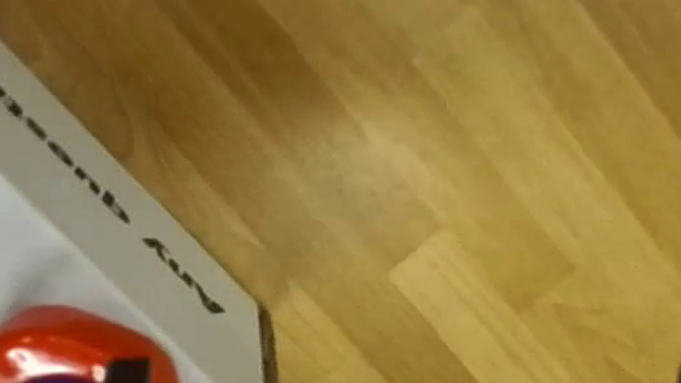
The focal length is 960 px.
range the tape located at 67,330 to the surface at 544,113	194 millimetres.
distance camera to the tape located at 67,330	220 millimetres.
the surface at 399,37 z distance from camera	335 millimetres.
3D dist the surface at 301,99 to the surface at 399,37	39 millimetres.
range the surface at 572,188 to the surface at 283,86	110 millimetres.
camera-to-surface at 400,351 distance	360 millimetres.
